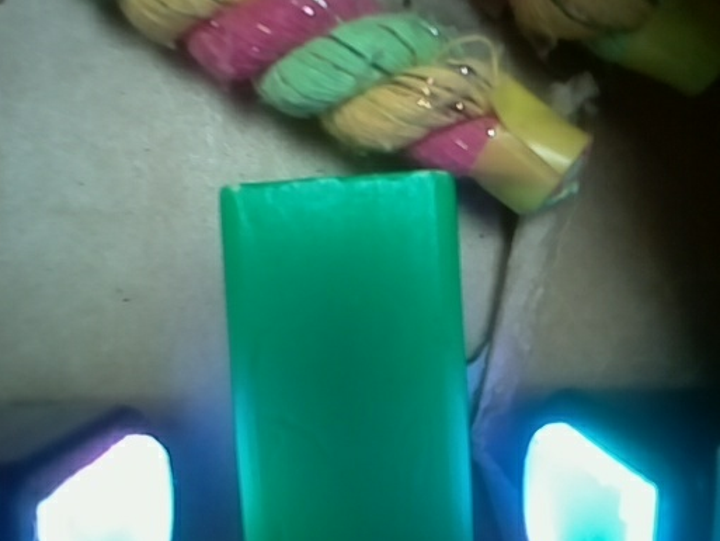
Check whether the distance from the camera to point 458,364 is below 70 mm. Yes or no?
Yes

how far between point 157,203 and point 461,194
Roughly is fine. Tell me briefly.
Just about 45 mm.

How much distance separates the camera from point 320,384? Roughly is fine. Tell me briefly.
Estimated at 54 mm.

